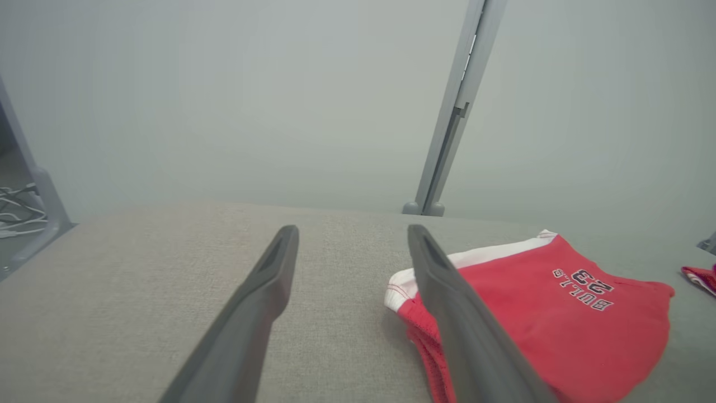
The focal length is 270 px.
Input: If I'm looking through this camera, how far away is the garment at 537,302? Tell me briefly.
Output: It's 10.2 inches away.
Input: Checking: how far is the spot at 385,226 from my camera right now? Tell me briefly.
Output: It's roughly 15.0 inches from the lens.
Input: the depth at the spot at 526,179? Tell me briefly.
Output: I'd estimate 29.1 inches.
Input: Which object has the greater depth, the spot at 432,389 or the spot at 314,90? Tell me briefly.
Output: Looks like the spot at 314,90.
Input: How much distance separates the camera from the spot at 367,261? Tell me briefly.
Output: About 12.1 inches from the camera.
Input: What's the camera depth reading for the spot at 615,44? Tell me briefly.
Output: Maybe 22.2 inches.
